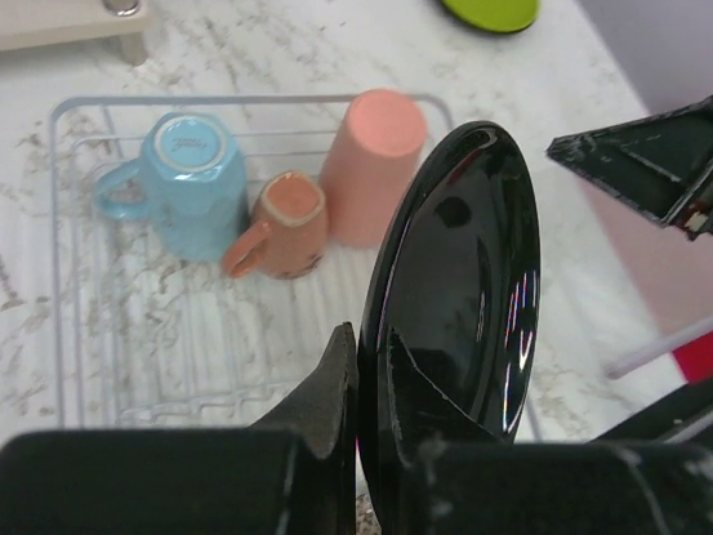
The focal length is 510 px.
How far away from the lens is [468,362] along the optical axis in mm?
209

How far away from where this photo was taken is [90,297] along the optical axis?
0.426 metres

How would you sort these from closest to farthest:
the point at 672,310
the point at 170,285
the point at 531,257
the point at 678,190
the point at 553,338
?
the point at 531,257, the point at 678,190, the point at 170,285, the point at 553,338, the point at 672,310

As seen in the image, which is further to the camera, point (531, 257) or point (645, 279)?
point (645, 279)

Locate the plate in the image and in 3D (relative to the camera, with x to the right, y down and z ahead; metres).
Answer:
(454,288), at (0.039, 0.008, 0.200)

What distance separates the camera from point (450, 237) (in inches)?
7.58

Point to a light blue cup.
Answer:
(190, 184)

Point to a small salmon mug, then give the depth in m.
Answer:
(286,223), 0.373 m

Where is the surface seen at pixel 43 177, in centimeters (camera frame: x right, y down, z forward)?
(-27.5, -7.9, 45.3)

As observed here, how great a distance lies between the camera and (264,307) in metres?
0.455

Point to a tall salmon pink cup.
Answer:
(370,165)

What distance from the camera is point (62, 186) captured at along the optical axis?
0.454 metres

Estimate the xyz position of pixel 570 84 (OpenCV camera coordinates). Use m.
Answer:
(0.279, -0.239, 0.648)

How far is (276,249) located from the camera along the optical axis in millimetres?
403

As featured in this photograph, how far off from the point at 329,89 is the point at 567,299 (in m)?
0.344

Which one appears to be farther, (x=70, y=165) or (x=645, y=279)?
(x=645, y=279)

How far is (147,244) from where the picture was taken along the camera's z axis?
0.452 meters

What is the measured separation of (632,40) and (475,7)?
0.263 m

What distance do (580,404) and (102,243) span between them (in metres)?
0.473

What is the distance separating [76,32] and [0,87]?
9.6cm

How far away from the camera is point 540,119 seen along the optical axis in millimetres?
614
